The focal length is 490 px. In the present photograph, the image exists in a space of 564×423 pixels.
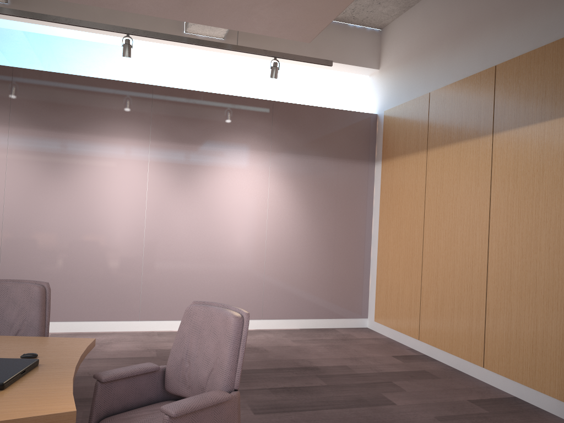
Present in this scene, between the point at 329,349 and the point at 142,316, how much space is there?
2313 millimetres

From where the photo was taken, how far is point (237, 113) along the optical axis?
6371 mm

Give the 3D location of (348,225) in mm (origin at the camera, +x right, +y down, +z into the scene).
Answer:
(928, 196, 6832)

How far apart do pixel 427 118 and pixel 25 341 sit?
4818mm

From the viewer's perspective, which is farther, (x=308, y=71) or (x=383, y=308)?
(x=308, y=71)

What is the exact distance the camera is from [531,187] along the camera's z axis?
4.22 meters

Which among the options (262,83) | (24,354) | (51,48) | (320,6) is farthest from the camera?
(262,83)

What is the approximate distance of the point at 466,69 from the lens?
5.16 metres

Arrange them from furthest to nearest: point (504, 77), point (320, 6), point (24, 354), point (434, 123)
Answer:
point (434, 123) > point (504, 77) > point (320, 6) > point (24, 354)

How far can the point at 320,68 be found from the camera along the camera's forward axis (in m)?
7.08

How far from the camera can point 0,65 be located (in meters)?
5.55

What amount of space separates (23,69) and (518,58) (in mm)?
5260

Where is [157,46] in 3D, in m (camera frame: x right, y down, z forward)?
(-1.63, -2.16, 6.40)

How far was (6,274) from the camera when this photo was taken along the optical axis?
555cm

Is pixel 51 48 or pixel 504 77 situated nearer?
pixel 504 77

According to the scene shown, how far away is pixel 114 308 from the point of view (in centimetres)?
590

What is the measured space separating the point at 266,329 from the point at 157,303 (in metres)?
1.47

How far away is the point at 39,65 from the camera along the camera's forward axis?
597 centimetres

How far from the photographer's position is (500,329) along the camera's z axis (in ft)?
14.7

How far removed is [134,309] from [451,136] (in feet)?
13.9

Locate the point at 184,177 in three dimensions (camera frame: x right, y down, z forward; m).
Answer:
(-1.23, -0.43, 6.16)

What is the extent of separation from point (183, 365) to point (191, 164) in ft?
12.9

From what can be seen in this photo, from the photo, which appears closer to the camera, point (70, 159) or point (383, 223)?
point (70, 159)
